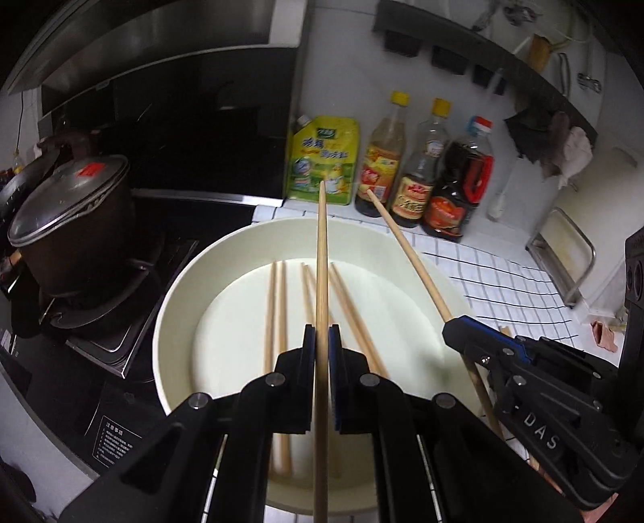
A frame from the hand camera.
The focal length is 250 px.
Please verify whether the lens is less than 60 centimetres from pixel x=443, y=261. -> yep
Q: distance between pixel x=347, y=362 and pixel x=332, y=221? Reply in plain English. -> Around 21.8 centimetres.
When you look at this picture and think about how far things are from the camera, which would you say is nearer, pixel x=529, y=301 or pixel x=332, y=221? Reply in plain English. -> Pixel x=332, y=221.
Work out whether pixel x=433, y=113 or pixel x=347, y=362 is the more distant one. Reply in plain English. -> Pixel x=433, y=113 is deeper.
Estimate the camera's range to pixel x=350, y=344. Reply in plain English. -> 23.4 centimetres from the camera.
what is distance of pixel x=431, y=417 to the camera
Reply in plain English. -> The camera is 6.2 centimetres from pixel x=431, y=417.
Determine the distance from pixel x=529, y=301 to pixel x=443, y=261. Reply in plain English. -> Close to 21.8 centimetres.
